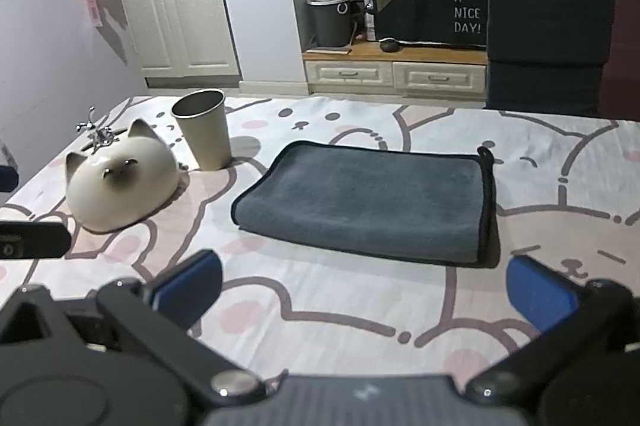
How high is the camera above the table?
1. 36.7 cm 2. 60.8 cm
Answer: 1
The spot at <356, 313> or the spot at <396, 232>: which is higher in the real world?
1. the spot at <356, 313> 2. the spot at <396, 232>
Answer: 2
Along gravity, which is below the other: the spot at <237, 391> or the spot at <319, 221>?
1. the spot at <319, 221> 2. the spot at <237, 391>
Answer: 1
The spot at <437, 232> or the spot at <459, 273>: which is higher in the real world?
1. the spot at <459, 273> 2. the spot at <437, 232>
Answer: 2
